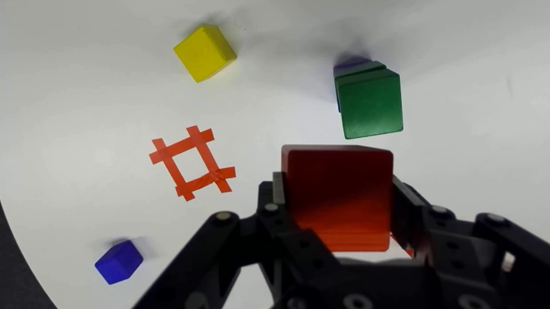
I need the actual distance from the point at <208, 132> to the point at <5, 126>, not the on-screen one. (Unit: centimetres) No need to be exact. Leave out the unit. 34
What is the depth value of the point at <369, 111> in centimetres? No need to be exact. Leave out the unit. 28
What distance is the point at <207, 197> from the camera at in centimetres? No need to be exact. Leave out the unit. 51
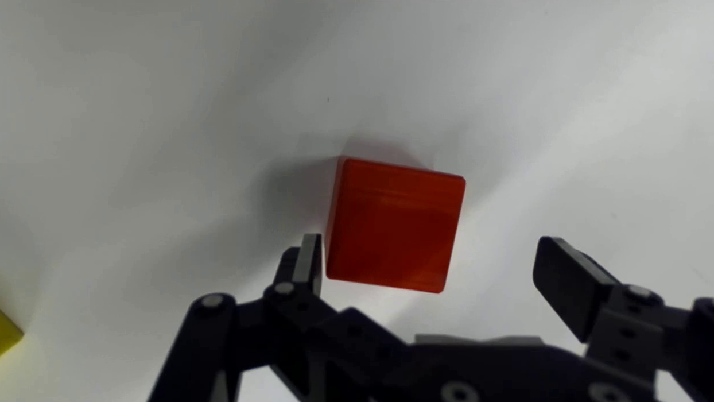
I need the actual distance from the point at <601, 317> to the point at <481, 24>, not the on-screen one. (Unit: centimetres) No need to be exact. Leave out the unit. 16
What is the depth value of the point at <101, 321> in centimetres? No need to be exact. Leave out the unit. 21
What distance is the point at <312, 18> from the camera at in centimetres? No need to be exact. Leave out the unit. 20
